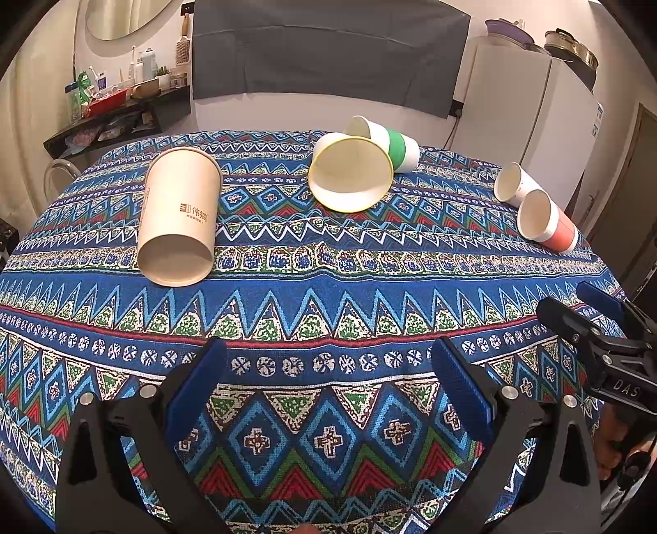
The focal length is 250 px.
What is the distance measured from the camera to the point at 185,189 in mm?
137

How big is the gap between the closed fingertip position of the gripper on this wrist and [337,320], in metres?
0.02

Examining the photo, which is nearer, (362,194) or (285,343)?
(285,343)

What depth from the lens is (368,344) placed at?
14.2cm

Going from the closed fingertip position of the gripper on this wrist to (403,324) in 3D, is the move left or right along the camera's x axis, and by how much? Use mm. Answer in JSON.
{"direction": "right", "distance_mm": 49}

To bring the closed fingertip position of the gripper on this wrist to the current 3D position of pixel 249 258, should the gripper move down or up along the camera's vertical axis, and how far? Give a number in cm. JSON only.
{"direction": "up", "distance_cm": 4.2}

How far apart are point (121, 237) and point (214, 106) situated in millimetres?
971

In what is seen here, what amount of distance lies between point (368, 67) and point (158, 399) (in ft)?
3.77

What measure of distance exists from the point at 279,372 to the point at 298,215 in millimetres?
139

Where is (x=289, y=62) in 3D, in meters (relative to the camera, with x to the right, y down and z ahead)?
(-0.147, -0.810, 0.741)

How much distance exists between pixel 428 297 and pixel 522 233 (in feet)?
0.75

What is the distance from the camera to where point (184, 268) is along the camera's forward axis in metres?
0.14

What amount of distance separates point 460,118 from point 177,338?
4.476 feet

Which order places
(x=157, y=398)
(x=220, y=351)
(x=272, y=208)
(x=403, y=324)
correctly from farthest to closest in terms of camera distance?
1. (x=272, y=208)
2. (x=403, y=324)
3. (x=220, y=351)
4. (x=157, y=398)

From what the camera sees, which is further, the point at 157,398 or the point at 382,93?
the point at 382,93

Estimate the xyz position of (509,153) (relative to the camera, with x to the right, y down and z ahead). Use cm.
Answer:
(70.6, -44.4, 71.5)

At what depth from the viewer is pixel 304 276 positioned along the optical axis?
0.17m

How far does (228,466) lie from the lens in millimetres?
83

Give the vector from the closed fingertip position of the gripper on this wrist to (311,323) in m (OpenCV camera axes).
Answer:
(-0.009, -0.002, 0.017)

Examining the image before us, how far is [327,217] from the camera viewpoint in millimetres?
224

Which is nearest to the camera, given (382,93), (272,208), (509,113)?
(272,208)

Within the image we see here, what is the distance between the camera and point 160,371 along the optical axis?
0.358 feet

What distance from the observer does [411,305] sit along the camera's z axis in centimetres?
16.7

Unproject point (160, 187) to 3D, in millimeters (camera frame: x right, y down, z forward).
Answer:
(-109, -53, 133)

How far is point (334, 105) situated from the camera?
2.970 feet

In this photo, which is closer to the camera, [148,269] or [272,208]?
[148,269]

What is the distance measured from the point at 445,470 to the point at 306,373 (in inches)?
3.72
